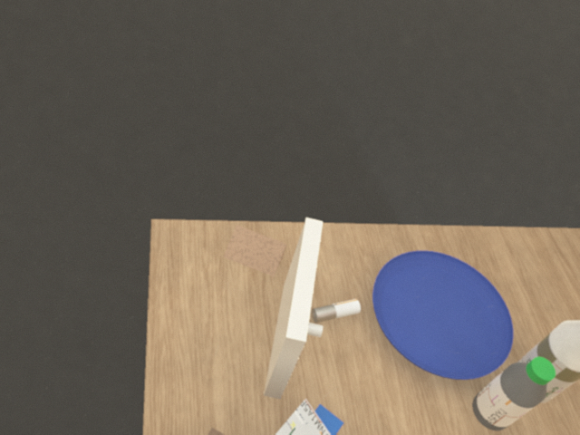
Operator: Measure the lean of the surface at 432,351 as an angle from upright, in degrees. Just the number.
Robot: 90
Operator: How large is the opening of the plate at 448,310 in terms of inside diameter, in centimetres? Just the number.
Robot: 21.6
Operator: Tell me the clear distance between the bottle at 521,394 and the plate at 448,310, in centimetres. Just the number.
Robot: 1.3
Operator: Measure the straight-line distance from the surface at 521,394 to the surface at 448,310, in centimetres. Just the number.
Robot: 19.5
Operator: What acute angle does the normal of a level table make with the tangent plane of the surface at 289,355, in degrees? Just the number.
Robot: 0
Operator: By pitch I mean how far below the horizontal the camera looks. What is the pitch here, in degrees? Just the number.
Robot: 48
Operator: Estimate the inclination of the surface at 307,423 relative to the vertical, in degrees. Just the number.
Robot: 57
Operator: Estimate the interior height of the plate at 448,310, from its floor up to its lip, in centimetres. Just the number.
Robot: 2.0
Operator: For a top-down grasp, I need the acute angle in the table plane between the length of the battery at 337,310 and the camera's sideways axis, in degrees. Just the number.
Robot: 20
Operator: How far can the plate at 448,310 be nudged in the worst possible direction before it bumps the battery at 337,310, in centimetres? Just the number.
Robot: 1.9
